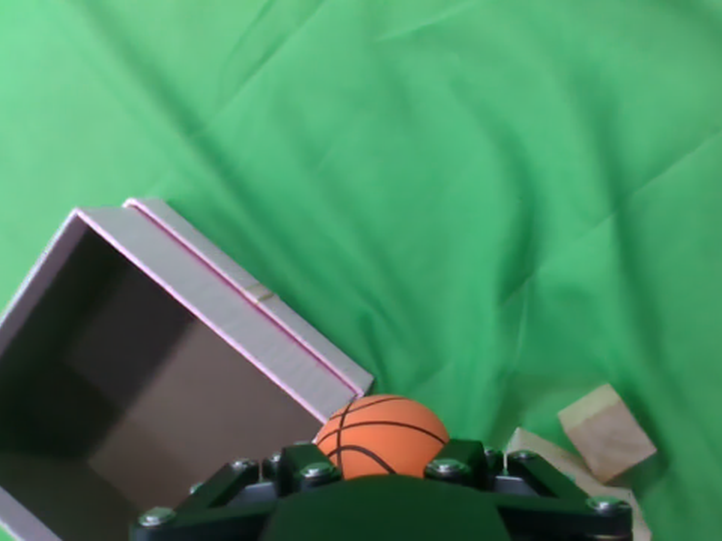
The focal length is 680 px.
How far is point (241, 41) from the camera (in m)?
0.36
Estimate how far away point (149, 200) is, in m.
0.34
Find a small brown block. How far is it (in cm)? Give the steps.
Pixel: (611, 442)
Edges: (583, 399), (628, 467)
Apparent size = √((628 − 583)² + (467 − 399)²) = 82 px
Real size ≈ 3.7 cm
Depth = focal length × real size / apparent size = 680 × 3.7 / 82 = 30.7 cm
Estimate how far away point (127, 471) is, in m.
0.38
